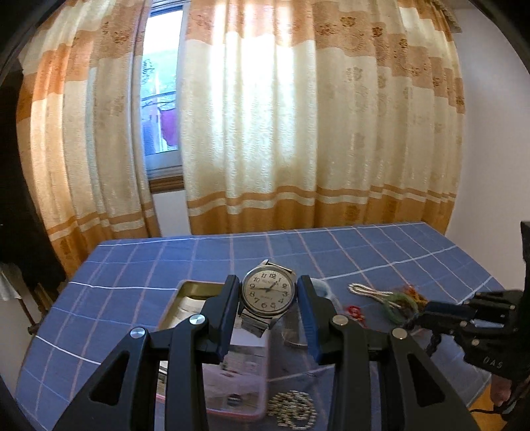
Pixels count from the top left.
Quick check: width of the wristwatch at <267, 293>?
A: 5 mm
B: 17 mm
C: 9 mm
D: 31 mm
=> D
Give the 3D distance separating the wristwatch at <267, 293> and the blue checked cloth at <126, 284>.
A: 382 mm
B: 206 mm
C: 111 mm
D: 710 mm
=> A
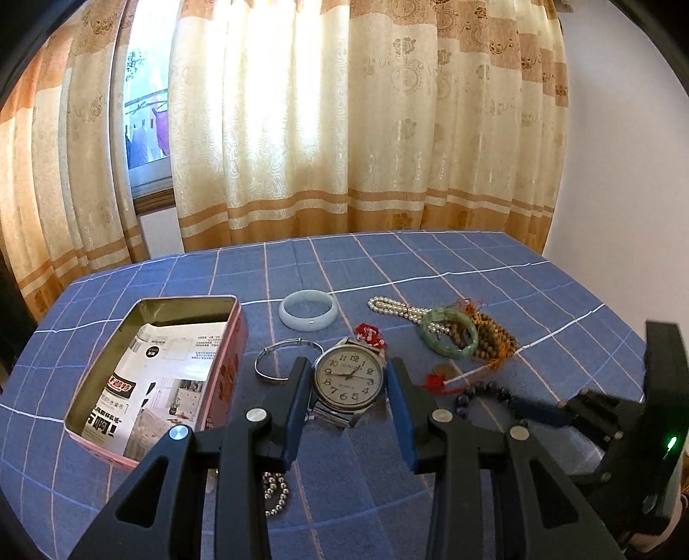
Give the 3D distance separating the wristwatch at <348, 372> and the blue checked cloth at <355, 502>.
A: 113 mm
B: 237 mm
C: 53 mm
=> A
